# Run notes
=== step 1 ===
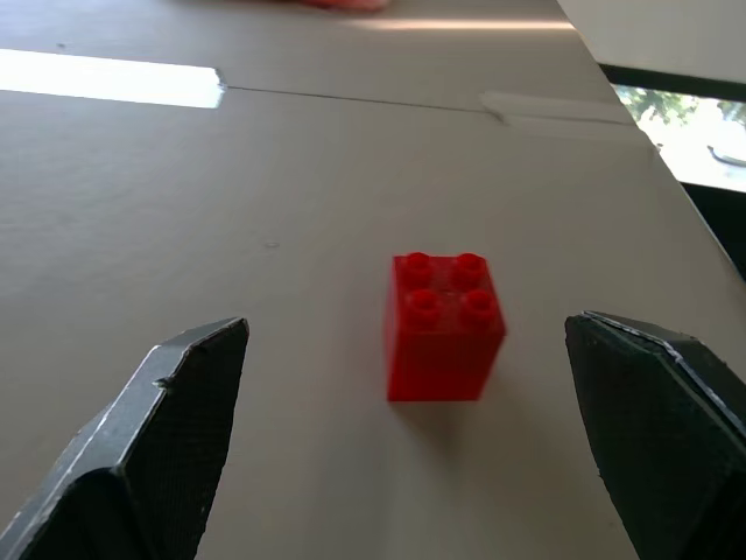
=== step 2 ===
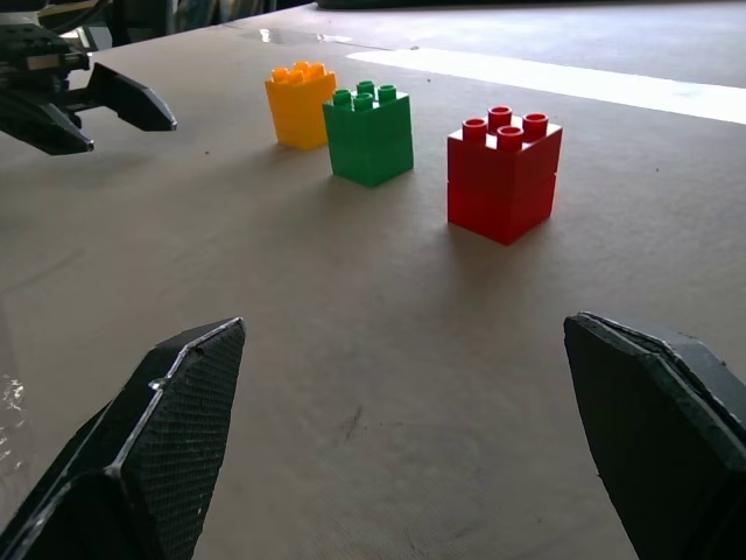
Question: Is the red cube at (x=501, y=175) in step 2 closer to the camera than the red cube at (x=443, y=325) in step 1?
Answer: no

